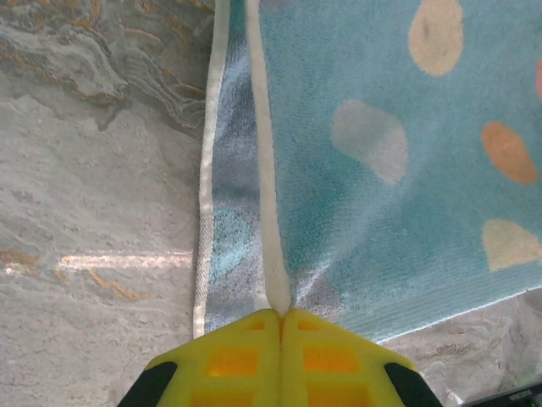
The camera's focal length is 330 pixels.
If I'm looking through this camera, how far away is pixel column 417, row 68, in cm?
Close to 18.4 centimetres.

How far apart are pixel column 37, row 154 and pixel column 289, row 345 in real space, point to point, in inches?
Somewhere around 5.2 inches.

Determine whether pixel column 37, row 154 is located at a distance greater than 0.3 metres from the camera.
no

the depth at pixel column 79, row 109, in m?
It's roughly 0.137 metres from the lens.

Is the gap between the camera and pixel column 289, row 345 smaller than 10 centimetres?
yes

